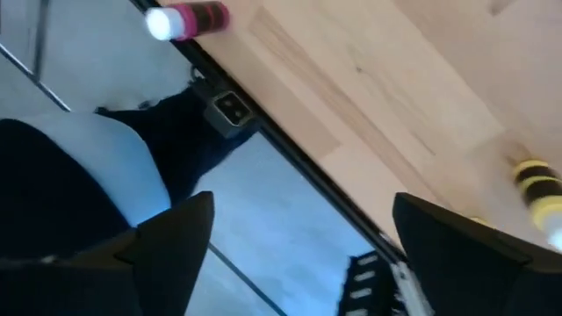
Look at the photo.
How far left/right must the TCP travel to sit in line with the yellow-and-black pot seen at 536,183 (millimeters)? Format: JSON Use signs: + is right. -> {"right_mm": 220}
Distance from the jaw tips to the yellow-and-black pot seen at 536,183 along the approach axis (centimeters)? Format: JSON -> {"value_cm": 13.4}
